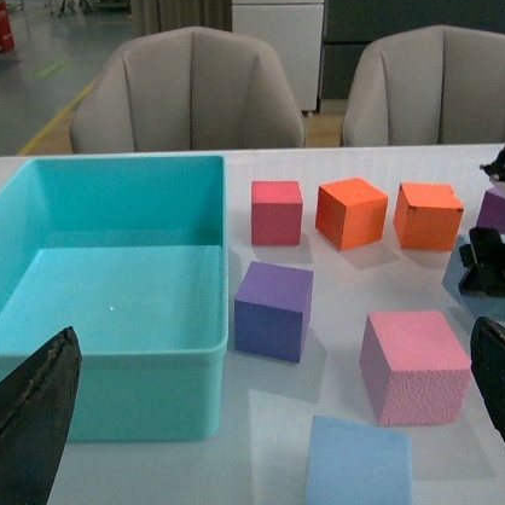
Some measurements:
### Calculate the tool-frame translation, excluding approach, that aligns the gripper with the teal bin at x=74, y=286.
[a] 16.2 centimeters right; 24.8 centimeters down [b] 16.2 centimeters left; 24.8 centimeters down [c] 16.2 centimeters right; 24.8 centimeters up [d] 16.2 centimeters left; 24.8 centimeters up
[b]

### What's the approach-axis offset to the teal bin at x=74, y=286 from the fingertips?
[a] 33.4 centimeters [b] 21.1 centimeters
[a]

